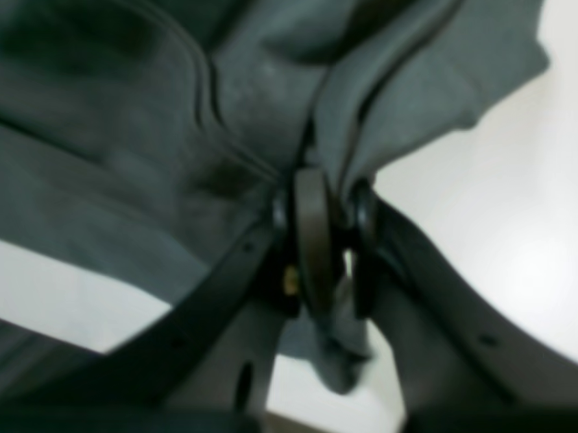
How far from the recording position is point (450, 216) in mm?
150

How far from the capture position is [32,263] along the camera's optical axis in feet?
0.635

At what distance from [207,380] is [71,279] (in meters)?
0.163

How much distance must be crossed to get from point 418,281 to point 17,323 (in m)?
0.222

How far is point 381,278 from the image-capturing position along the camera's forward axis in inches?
3.29

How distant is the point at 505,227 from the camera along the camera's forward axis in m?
0.147

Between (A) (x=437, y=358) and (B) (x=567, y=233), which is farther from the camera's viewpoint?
(B) (x=567, y=233)

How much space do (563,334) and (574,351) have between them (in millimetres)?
12

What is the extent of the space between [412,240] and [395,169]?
7.3cm

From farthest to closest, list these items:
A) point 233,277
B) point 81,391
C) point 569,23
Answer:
point 569,23
point 233,277
point 81,391

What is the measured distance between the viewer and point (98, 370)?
2.23 inches

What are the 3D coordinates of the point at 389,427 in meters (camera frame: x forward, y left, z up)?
(0.184, -0.054, -0.114)

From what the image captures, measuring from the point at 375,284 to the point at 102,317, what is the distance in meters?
0.162

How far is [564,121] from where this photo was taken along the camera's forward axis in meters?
0.132

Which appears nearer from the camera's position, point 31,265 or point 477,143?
point 477,143

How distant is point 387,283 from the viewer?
8.1 centimetres

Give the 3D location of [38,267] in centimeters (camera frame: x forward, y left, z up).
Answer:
(19.3, 12.2, -2.5)

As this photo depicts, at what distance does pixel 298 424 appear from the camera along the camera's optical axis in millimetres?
194

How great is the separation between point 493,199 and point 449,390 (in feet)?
0.370

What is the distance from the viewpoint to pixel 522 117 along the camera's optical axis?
0.441ft

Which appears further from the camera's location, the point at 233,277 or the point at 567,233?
the point at 567,233

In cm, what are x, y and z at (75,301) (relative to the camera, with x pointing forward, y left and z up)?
(19.6, 10.7, -4.3)

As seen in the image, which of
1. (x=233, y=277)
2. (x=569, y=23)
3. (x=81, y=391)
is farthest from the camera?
(x=569, y=23)
